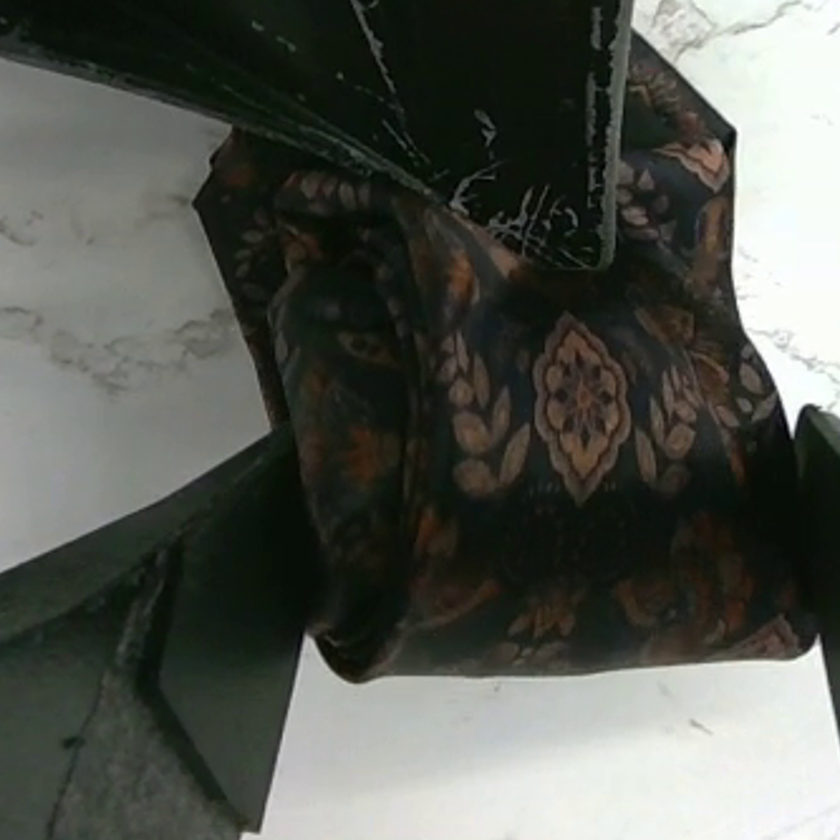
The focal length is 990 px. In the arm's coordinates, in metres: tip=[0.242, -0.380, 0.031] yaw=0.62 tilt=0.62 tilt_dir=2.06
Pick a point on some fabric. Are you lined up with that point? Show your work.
Fabric: at (546, 455)
Going straight down, the gripper lands at: (558, 437)
Offset right in the image ≈ -0.003 m
Offset up in the image ≈ 0.011 m
Image right, in the arm's axes = (cos(yaw), sin(yaw)) = (cos(0.62), sin(0.62)) = (0.814, 0.581)
Image up, in the arm's axes = (-sin(yaw), cos(yaw)) = (-0.581, 0.814)
Move = offset right · image right + offset up · image up = -0.003 · (0.814, 0.581) + 0.011 · (-0.581, 0.814) = (-0.009, 0.007) m
New position = tip + move = (0.242, -0.380) + (-0.009, 0.007) = (0.233, -0.373) m
Distance to move = √((-0.009)² + 0.007²) = 0.011 m
Lined up (within 0.02 m)? 0.011 < 0.02, so yes
